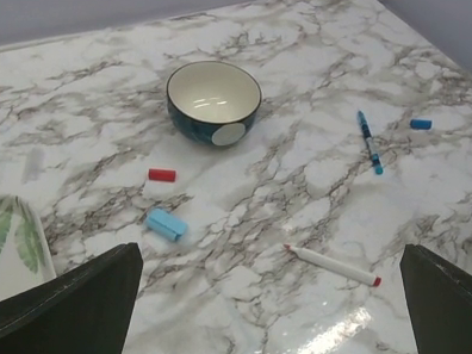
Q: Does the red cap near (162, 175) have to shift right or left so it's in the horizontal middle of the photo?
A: Right
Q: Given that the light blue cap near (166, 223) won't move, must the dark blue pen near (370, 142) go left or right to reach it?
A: Left
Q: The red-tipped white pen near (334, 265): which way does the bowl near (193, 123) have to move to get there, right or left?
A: Right
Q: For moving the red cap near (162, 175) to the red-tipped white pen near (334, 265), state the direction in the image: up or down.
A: Down
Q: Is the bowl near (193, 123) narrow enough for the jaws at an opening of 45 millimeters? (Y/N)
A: N
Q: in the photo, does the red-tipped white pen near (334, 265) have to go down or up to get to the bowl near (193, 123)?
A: Up
